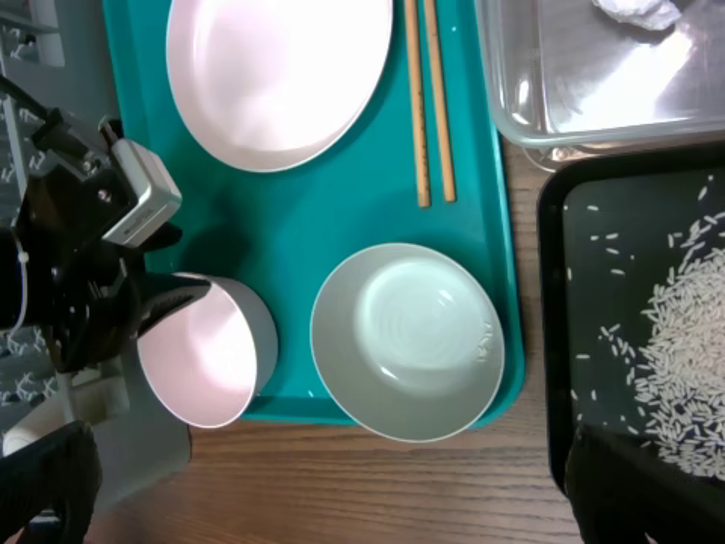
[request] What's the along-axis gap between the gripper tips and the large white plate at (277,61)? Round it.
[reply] 0.32m
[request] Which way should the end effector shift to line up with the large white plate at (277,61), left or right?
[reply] left
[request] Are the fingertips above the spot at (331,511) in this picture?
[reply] yes
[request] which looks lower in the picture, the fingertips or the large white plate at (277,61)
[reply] the fingertips
